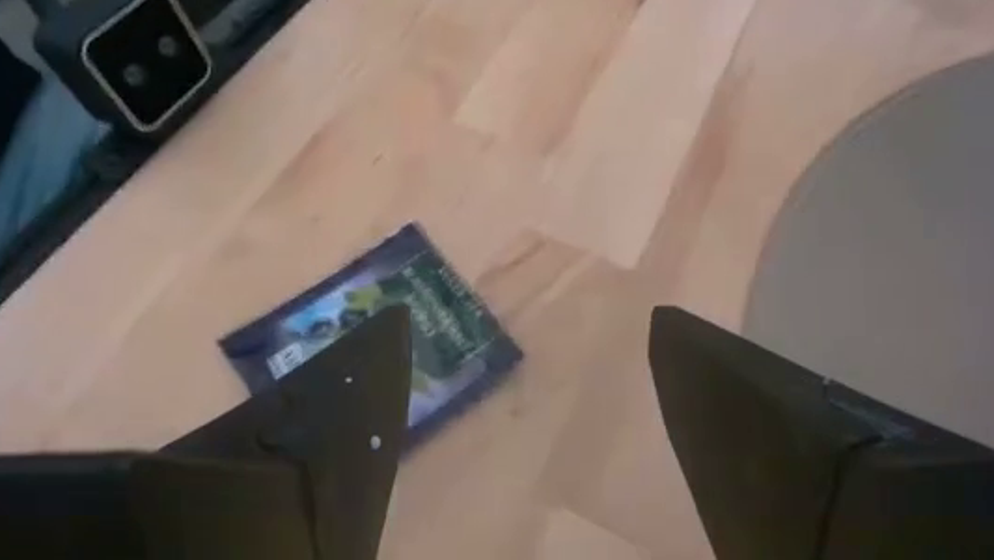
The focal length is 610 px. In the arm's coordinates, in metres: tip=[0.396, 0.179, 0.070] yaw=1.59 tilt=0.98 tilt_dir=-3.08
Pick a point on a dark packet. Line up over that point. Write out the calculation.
Dark packet: pixel (439, 307)
Where the gripper would land: (536, 454)
Gap right in the picture ≈ -0.029 m
Gap up in the picture ≈ 0.046 m
Picture right, in the arm's axes = (cos(yaw), sin(yaw)) = (cos(1.59), sin(1.59)) = (-0.019, 1.000)
Picture up, in the arm's axes = (-sin(yaw), cos(yaw)) = (-1.000, -0.019)
Move = gap right × picture right + gap up × picture up = -0.029 × (-0.019, 1.000) + 0.046 × (-1.000, -0.019) = (-0.045, -0.030) m
New position = tip + move = (0.396, 0.179) + (-0.045, -0.030) = (0.351, 0.149) m
Length of the move = √((-0.045)² + (-0.030)²) = 0.054 m
Lined up before moving (within 0.02 m)? 0.054 ≥ 0.02, so no
